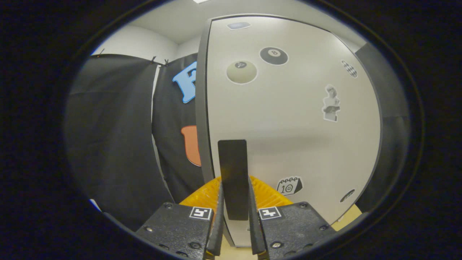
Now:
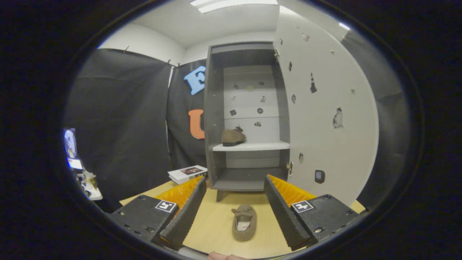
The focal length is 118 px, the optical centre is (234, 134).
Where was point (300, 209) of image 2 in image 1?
on the gripper
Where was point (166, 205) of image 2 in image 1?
on the gripper
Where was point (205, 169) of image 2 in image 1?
hidden
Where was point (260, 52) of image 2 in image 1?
hidden
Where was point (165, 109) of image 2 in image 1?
[151, 123]
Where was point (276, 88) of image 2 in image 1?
hidden
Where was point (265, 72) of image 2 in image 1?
hidden
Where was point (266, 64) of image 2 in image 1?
hidden
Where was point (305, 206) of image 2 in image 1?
on the gripper
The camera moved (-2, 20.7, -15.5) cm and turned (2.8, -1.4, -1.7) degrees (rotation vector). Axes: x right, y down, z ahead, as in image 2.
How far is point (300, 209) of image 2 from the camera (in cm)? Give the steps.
In image 1: it moves with the camera, so can't triangulate
Depth ≈ 6.1 cm
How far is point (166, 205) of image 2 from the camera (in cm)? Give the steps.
In image 1: it moves with the camera, so can't triangulate
Depth ≈ 6.6 cm
